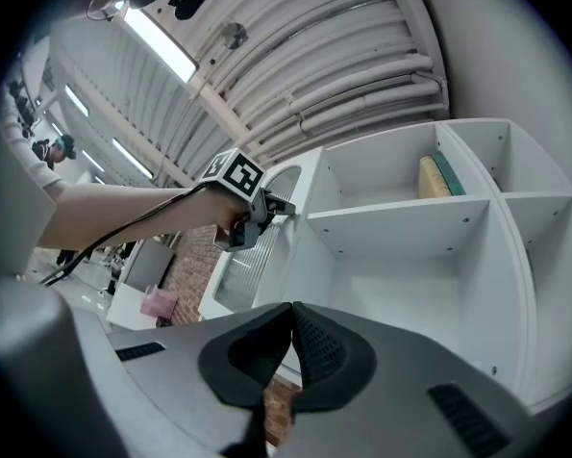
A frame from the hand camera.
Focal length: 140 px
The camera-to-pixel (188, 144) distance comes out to 7 feet.
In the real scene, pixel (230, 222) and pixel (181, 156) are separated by 11 feet, point to point.
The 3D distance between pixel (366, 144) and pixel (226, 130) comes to 5 feet.
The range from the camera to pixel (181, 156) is 8 feet.
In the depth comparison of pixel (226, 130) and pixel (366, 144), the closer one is pixel (366, 144).
